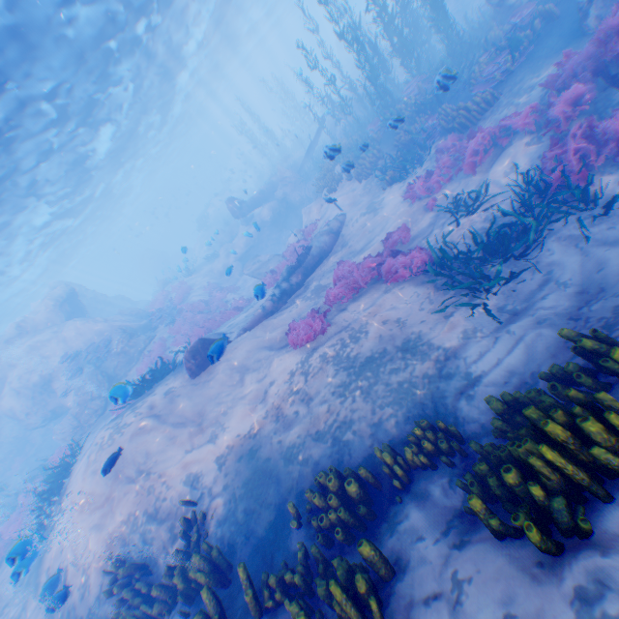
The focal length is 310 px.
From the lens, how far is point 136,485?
8.30 m

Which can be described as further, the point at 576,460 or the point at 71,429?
the point at 71,429

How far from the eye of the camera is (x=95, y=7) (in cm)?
1237

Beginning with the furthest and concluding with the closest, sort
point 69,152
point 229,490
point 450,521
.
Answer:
point 69,152 > point 229,490 > point 450,521

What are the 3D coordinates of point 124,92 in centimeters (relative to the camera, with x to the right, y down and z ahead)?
(-1217, -1426, 2033)

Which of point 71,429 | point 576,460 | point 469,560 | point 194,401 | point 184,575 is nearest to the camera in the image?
point 576,460

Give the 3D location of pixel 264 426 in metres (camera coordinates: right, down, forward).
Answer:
(-1.14, 2.96, 7.85)

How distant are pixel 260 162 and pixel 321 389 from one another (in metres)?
53.3

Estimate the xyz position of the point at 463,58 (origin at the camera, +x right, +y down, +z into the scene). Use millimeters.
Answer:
(6787, -11043, 13617)

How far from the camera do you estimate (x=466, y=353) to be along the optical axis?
6293mm

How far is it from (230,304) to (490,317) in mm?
16257

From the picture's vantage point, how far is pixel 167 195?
63625 mm

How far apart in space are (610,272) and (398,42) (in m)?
15.9

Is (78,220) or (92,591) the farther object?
(78,220)

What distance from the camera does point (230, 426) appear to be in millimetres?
8492

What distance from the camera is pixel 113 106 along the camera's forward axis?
20.6m

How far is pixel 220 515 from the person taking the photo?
6.90 meters

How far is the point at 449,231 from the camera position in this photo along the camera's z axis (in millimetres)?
9219

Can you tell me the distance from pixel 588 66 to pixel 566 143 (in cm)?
205

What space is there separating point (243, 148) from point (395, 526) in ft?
217

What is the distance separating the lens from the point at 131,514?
8031 millimetres

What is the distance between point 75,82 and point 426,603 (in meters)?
22.2

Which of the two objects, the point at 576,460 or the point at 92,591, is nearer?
the point at 576,460
